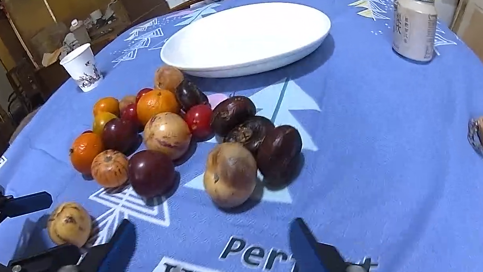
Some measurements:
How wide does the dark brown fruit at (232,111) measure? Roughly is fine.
1 inch
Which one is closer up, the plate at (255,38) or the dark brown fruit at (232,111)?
the dark brown fruit
